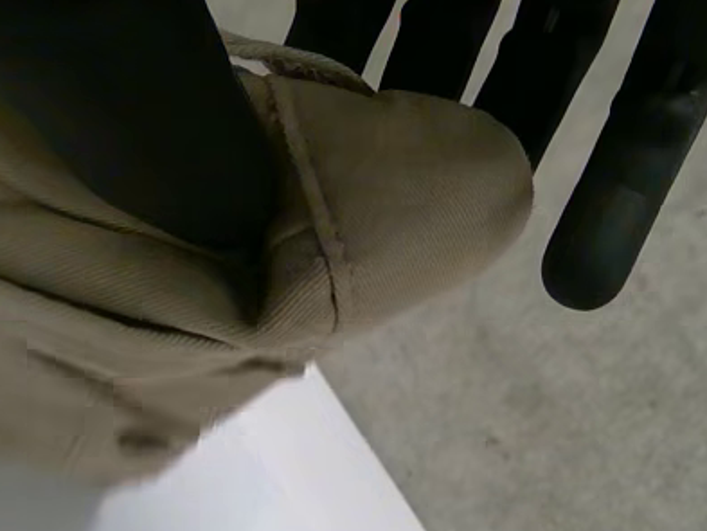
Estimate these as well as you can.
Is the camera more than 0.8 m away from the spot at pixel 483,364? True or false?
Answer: false
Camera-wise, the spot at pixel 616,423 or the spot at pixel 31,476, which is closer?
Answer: the spot at pixel 31,476
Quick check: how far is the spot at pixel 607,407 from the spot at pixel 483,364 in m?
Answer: ~0.116 m
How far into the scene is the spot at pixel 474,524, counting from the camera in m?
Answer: ~0.670 m
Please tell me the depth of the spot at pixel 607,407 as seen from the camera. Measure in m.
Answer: ~0.621 m
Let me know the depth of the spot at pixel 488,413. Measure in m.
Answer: ~0.658 m
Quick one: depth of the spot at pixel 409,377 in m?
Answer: ~0.682 m
